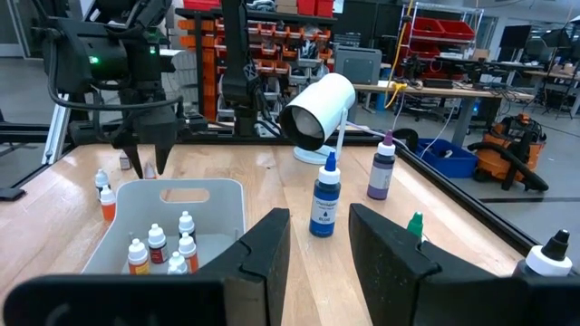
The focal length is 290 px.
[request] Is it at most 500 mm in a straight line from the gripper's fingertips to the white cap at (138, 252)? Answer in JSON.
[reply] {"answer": true}
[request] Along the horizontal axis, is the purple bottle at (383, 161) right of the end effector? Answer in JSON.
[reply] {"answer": true}
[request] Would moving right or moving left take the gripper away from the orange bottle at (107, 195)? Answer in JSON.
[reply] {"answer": "right"}
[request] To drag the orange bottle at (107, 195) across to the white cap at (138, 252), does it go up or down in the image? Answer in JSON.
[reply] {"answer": "down"}
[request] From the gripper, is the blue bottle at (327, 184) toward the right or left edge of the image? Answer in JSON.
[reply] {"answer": "right"}
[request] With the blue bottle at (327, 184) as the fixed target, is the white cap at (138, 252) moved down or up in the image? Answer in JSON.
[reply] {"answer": "up"}
